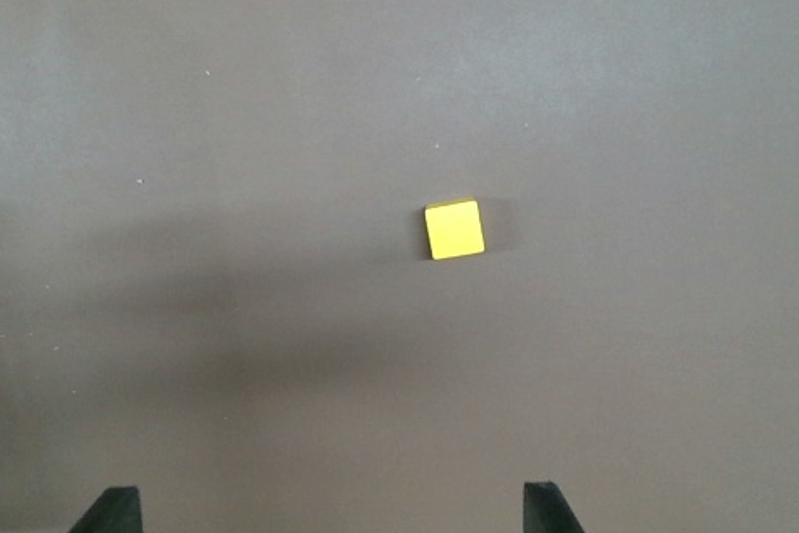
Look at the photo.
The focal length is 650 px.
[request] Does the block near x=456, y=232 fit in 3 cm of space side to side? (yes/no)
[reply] No.
